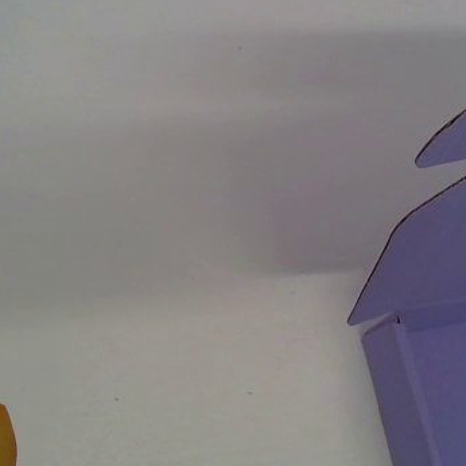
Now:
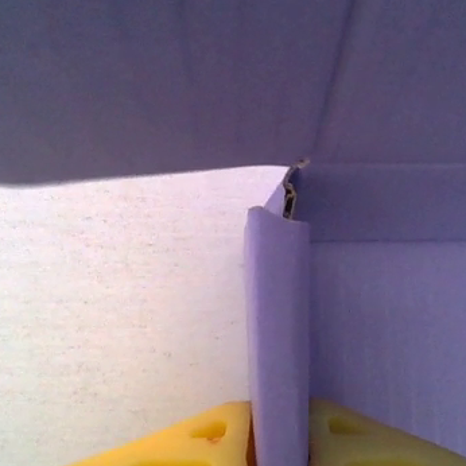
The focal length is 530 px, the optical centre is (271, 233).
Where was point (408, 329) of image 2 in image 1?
out of view
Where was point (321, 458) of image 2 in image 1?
on the gripper
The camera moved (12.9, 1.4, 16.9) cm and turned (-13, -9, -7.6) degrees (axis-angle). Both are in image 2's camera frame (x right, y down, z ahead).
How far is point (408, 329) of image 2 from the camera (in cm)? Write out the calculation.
Same point in image 1: out of view, so can't triangulate
Depth by eye ≈ 10.8 cm
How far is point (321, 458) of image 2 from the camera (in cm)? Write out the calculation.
Same point in image 1: it moves with the camera, so can't triangulate
Depth by eye ≈ 7.0 cm
